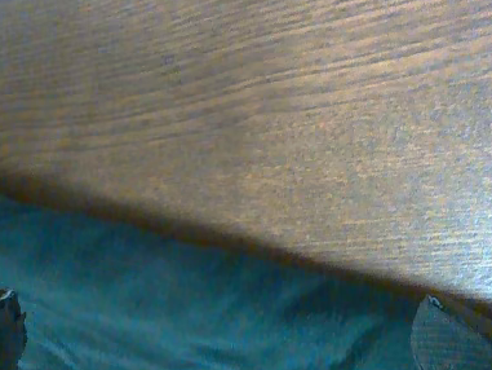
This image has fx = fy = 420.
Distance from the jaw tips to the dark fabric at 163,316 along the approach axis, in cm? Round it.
roughly 8 cm
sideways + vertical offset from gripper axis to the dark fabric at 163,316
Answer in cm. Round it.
left by 3 cm and down by 8 cm
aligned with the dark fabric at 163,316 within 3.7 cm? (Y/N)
N
